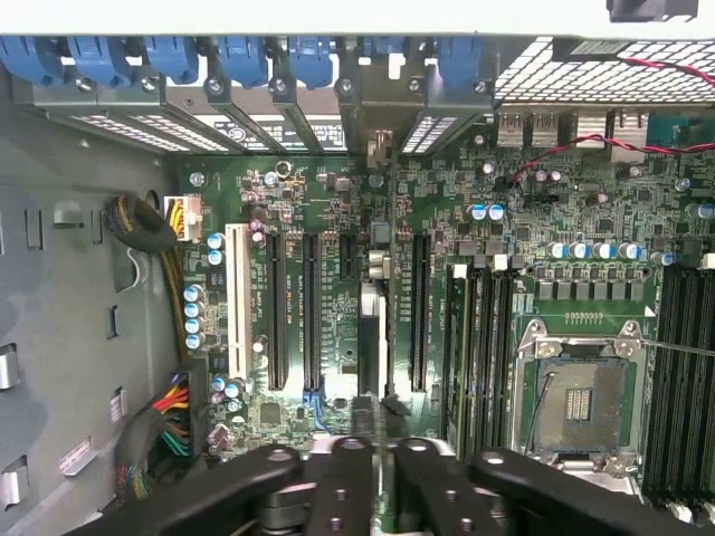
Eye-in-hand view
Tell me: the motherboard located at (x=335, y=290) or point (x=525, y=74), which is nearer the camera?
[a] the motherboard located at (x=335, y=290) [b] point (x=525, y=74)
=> [b] point (x=525, y=74)
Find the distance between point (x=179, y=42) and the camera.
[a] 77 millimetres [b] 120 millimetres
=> [b] 120 millimetres
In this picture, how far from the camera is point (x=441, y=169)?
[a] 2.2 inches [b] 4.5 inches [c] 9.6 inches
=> [c] 9.6 inches
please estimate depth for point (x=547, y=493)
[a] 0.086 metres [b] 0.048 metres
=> [a] 0.086 metres
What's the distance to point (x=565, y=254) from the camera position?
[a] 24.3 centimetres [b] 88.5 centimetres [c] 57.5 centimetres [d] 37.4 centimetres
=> [a] 24.3 centimetres
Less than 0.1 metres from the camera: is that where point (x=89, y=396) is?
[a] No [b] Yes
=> [a] No
